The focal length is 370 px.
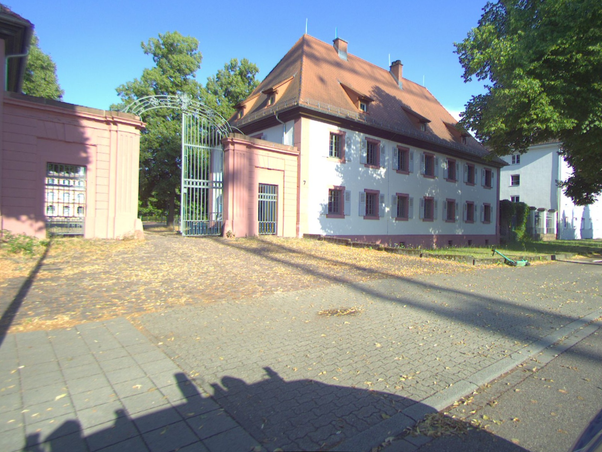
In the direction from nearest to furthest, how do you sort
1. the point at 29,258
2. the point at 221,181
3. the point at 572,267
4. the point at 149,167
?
the point at 29,258 < the point at 572,267 < the point at 221,181 < the point at 149,167

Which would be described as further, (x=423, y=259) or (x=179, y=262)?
(x=423, y=259)

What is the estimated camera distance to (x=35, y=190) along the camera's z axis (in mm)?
12427

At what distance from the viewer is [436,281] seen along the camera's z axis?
864cm

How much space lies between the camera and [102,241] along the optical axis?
1270 cm

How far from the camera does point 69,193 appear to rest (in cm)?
1316

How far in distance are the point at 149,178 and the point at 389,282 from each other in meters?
30.0

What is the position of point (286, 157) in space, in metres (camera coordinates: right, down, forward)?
(-0.72, -3.29, 18.57)

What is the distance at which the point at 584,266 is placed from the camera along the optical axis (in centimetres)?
1318

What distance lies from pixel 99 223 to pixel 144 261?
201 inches

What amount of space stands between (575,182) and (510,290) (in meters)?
23.1

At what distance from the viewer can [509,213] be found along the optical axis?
112 feet

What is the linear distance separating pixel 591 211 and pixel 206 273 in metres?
61.1

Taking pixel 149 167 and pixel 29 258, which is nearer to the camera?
pixel 29 258

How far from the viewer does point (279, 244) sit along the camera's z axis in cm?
1479

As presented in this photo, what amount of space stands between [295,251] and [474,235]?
2235 cm

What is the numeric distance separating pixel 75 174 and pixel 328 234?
38.5ft

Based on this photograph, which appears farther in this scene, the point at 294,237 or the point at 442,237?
the point at 442,237

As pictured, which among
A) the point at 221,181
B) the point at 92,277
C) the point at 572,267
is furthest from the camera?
the point at 221,181

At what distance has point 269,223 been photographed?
2100cm

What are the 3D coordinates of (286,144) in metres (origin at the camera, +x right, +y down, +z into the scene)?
(-0.71, -3.90, 18.56)

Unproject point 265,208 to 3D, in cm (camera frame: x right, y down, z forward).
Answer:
(-203, -96, 2136)

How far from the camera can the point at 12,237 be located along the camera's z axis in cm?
1054
